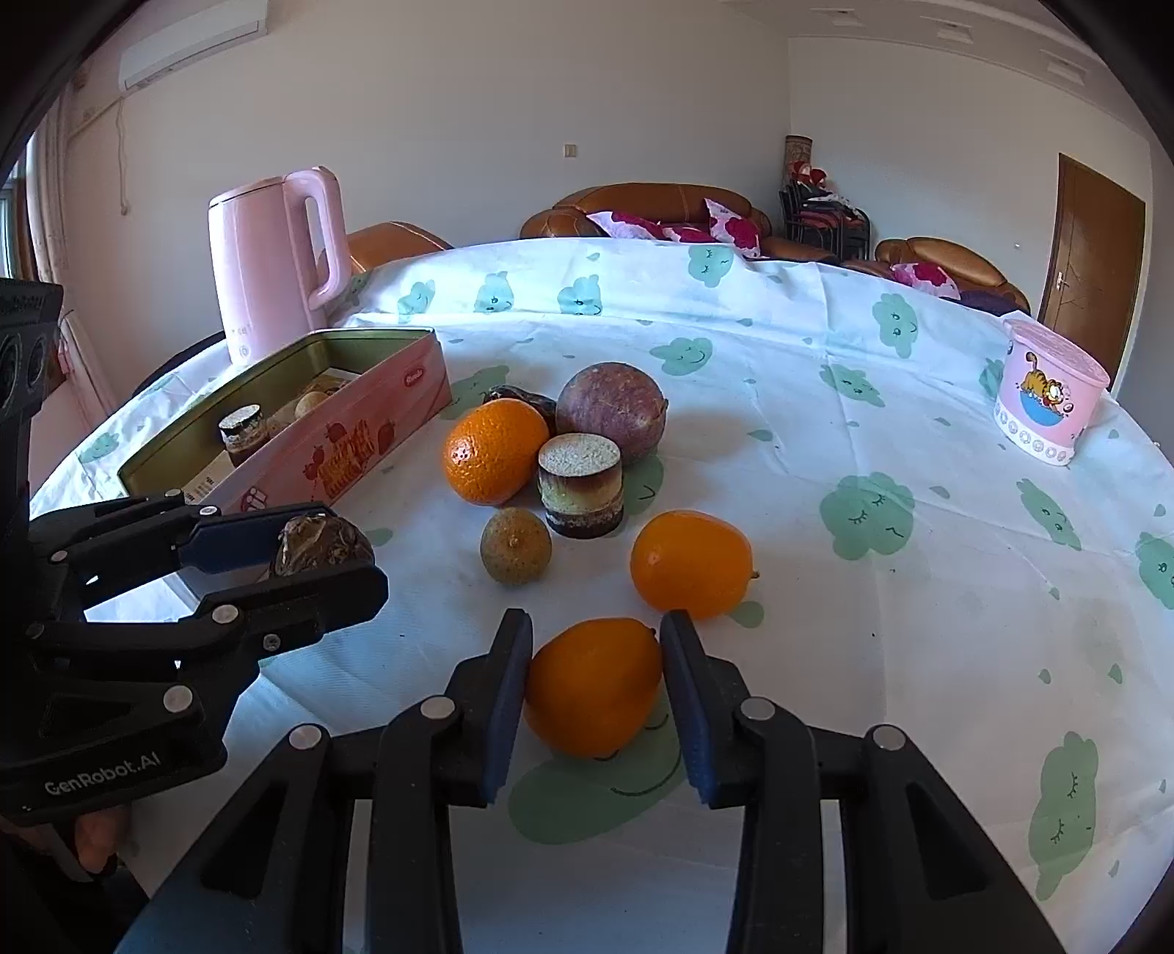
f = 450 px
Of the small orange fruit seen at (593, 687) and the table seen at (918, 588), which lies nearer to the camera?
The small orange fruit is in front.
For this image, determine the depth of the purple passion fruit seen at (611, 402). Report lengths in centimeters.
Estimated at 18.3 cm.
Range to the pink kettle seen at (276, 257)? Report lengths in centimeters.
I'd estimate 34.8 cm.
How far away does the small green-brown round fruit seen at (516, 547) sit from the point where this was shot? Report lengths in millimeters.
Around 149 mm.
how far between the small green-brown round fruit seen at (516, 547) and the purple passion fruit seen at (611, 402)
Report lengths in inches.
Around 2.9 in.
